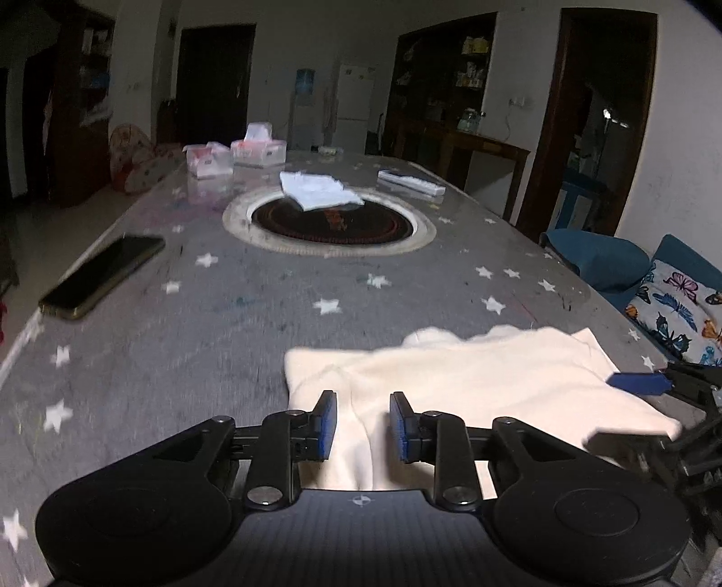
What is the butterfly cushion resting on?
The butterfly cushion is on the blue sofa.

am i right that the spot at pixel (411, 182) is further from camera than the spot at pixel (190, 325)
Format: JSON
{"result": true}

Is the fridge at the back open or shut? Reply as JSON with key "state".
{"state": "shut"}

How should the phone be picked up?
Grip it gently by its side edges, without pressing on the screen.

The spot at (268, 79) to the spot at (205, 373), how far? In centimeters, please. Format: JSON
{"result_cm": 492}

